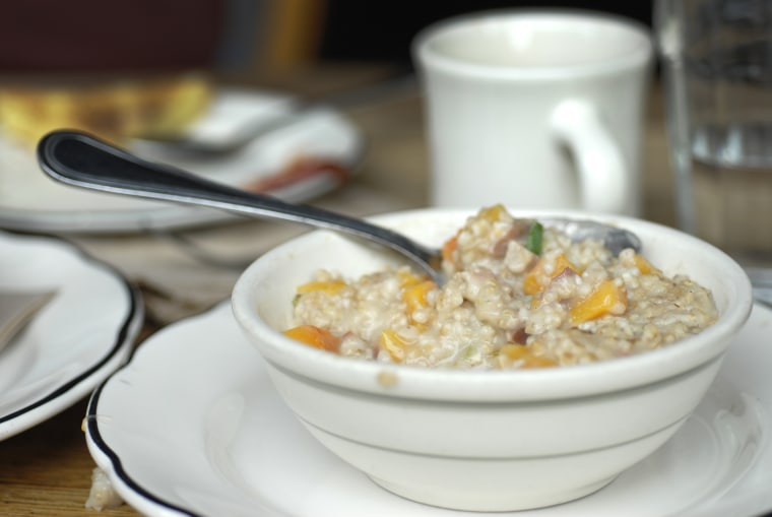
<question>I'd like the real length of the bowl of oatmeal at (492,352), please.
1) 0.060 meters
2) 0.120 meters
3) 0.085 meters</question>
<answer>2)</answer>
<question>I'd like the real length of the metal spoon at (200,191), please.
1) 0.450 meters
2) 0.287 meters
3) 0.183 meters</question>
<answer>3)</answer>
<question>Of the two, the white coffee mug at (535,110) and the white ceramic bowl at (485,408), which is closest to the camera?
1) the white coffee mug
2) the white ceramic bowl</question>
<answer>2)</answer>
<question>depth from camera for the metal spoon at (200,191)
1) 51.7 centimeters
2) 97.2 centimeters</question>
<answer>1)</answer>
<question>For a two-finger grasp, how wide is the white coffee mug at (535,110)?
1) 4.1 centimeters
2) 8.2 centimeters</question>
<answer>2)</answer>
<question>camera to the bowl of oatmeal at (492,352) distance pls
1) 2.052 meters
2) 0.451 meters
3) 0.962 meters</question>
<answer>2)</answer>
